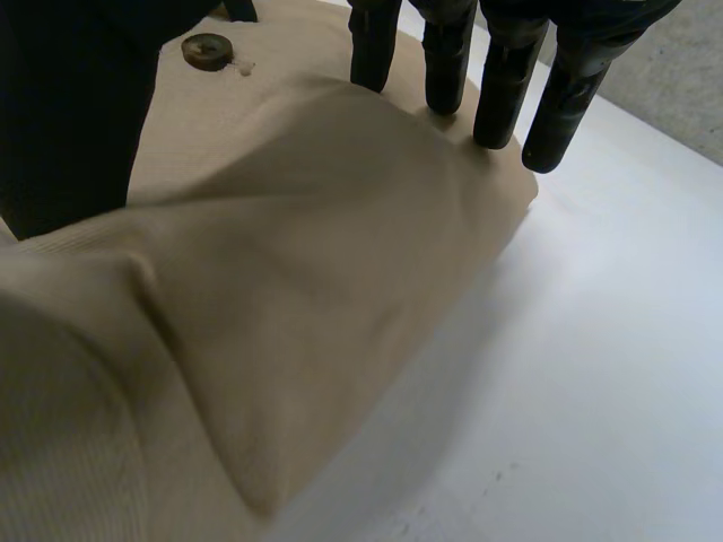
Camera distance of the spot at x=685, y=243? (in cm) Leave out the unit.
36.4

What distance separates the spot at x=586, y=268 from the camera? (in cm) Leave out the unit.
31.7

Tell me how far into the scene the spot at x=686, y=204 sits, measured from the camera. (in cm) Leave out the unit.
40.1

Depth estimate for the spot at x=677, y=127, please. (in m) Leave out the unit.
0.496

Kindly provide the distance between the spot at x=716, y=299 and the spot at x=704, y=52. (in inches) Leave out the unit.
11.7

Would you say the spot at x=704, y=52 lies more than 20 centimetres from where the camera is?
Yes.

